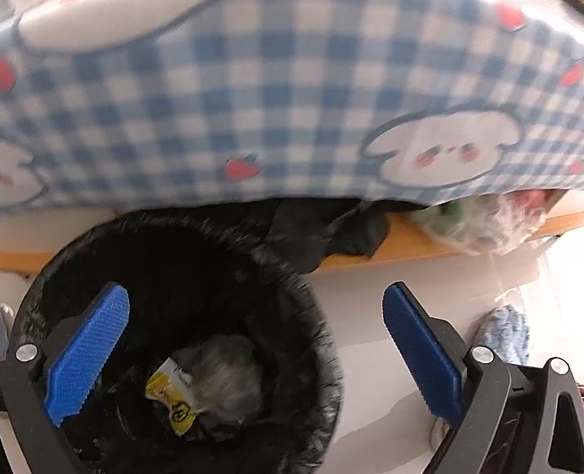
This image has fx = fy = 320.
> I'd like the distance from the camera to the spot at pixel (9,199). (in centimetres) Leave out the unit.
18.2
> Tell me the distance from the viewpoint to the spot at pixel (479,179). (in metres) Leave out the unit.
0.221
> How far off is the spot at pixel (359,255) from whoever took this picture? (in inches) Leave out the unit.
14.1
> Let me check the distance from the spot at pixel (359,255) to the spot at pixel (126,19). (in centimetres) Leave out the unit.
32.0
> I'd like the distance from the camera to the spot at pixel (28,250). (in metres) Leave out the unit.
0.322
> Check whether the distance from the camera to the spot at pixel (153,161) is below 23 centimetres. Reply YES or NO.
YES.
